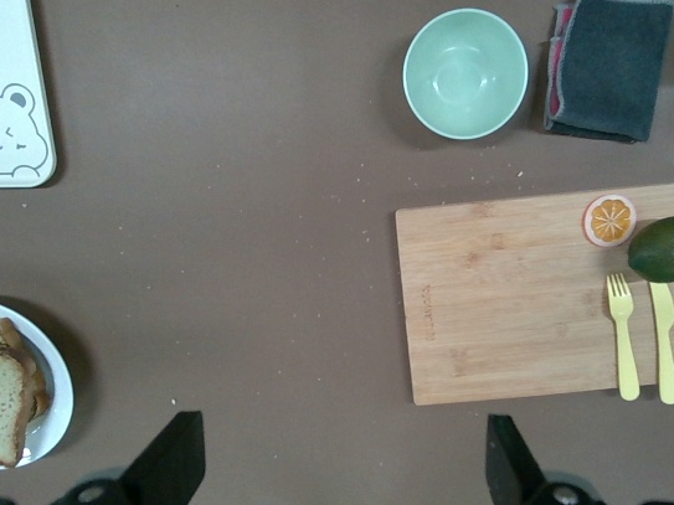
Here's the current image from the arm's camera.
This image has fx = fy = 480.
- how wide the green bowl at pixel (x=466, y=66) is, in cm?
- 11.8 cm.
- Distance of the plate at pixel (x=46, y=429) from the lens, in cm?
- 58.2 cm.
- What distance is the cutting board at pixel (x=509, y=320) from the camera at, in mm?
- 552 mm.
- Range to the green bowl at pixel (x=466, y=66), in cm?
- 49.3 cm.
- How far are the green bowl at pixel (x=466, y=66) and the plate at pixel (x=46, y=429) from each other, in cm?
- 65.0 cm.
